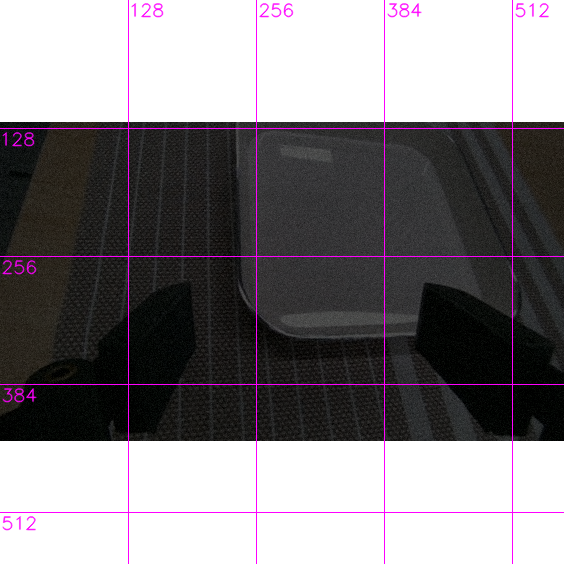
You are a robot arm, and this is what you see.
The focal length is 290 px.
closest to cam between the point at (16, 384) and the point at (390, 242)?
The point at (16, 384)
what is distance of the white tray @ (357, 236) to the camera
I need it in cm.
17.5cm
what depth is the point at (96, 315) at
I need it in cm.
12.9cm
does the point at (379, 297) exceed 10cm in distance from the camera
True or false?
True
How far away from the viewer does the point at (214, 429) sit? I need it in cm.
12.0cm
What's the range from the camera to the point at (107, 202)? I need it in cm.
15.3cm
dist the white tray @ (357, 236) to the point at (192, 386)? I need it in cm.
12.1cm
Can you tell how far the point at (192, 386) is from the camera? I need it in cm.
12.5cm
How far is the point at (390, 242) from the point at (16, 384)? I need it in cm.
19.2cm
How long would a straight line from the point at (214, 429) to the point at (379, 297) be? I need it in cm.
10.5cm
